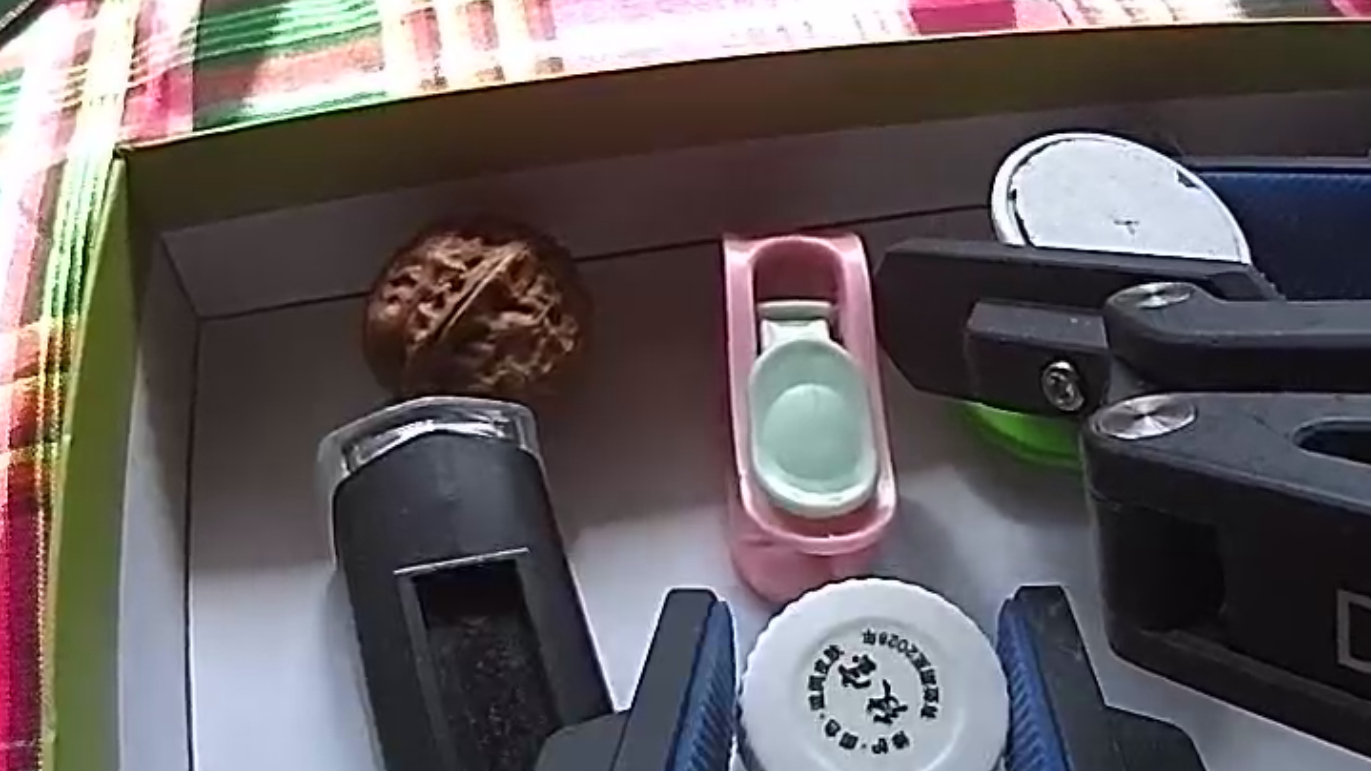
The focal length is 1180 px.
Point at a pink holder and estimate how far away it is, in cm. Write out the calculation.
Position in the image: (801, 350)
Edges: (730, 419), (883, 415)
Span in the image = sqrt((883 - 730)**2 + (419 - 415)**2) = 153 px
Actual span ~ 1.7 cm
Depth = focal length * actual span / span in the image = 1180 * 1.7 / 153 = 13.1 cm
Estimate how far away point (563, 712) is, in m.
0.109
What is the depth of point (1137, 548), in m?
0.073
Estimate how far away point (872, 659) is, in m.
0.117
